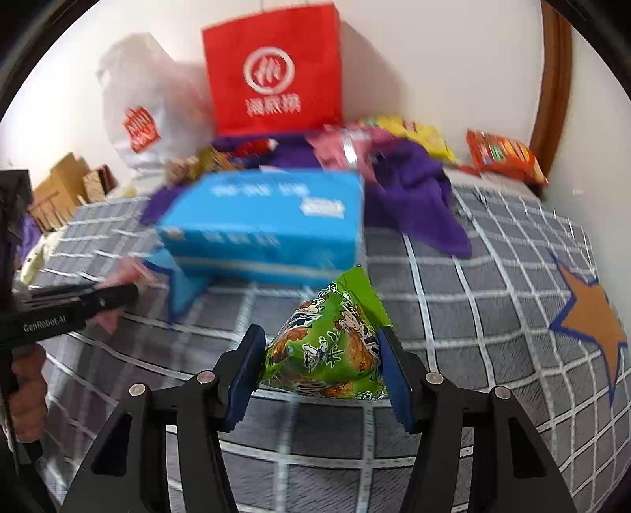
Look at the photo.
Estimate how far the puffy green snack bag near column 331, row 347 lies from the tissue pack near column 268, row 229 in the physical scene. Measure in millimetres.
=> Approx. 84 mm
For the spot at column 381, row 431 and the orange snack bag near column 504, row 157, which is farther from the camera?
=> The orange snack bag near column 504, row 157
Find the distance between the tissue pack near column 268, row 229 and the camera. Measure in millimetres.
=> Approx. 145 mm
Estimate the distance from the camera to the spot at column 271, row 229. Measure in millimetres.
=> Approx. 145 mm
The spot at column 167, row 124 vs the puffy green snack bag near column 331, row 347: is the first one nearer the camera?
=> No
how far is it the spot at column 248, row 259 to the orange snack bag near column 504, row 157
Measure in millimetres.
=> Approx. 482 mm
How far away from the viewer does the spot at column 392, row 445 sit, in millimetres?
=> Approx. 97 mm
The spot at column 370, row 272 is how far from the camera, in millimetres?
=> Approx. 189 mm
